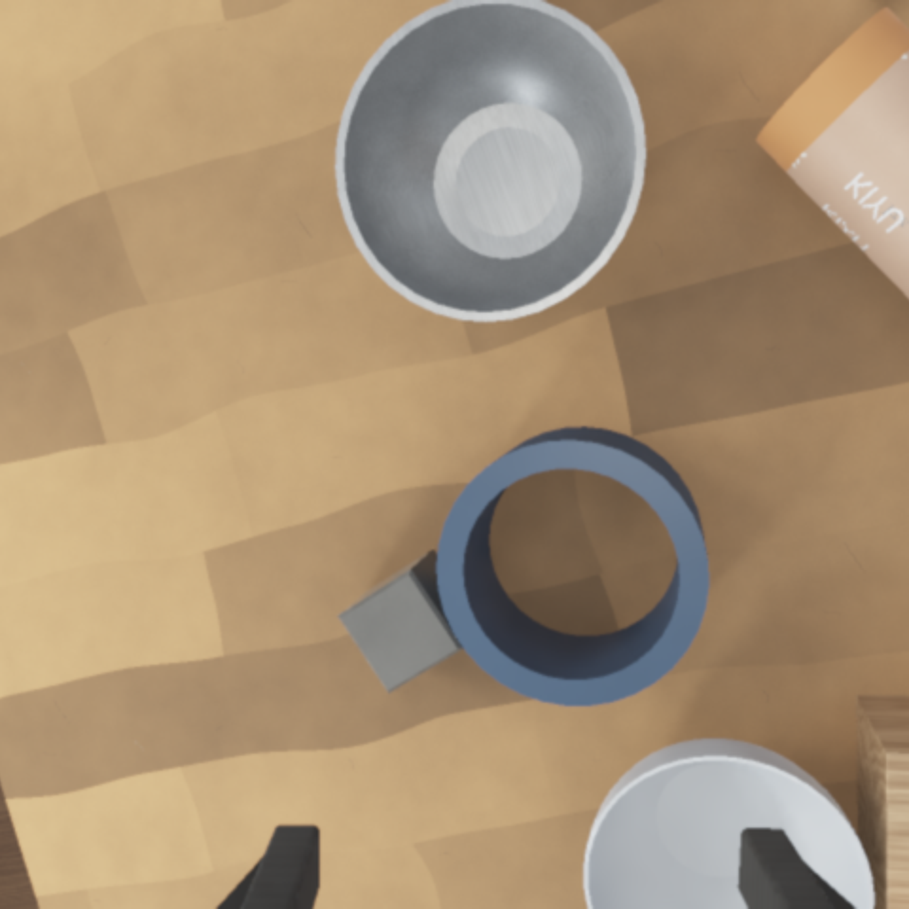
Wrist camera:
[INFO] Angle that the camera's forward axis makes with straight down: 16 deg
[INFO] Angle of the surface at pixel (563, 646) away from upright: 0 deg
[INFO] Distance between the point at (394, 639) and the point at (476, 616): 3.8 centimeters
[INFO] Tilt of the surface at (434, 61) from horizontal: 64 deg
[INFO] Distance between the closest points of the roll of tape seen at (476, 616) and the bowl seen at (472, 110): 4.4 centimeters
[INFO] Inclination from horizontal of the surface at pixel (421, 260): 58 deg
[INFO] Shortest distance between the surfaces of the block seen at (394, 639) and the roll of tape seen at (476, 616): 0.6 centimeters
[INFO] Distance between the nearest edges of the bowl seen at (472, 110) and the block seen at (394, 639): 9.6 centimeters
